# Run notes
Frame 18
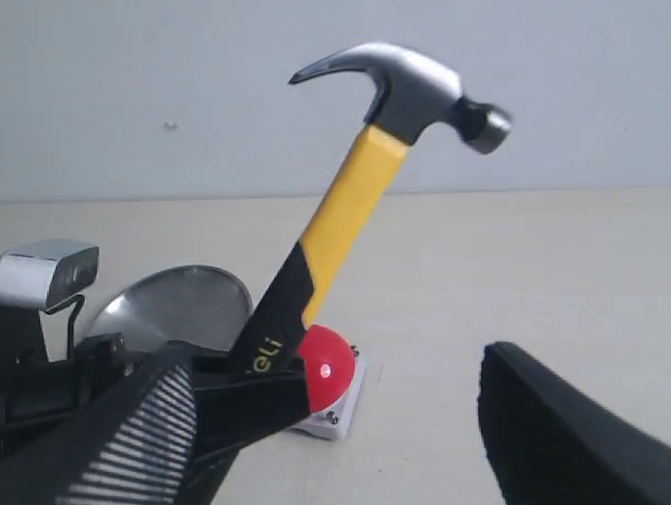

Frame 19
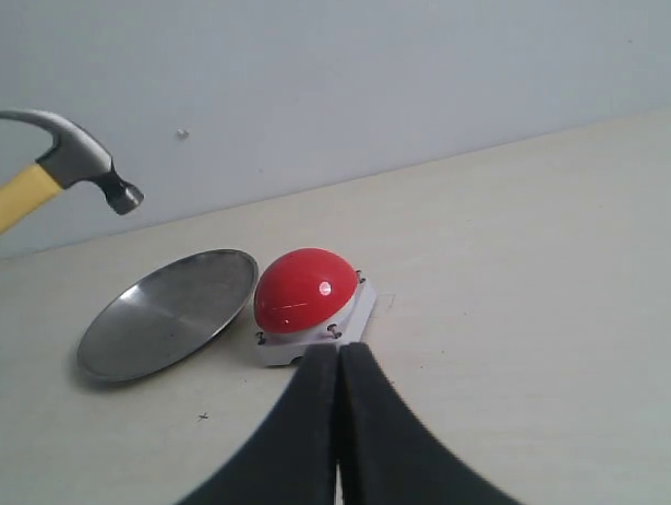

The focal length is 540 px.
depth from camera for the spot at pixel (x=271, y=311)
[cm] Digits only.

43.3

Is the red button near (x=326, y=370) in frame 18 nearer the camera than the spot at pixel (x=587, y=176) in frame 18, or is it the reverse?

red button near (x=326, y=370) in frame 18

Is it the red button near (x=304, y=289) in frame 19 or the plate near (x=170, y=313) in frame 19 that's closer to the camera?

red button

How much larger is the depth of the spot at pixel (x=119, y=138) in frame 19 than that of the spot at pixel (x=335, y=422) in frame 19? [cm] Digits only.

67.9

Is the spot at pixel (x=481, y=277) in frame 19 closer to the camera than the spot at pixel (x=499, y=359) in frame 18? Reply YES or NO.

NO.

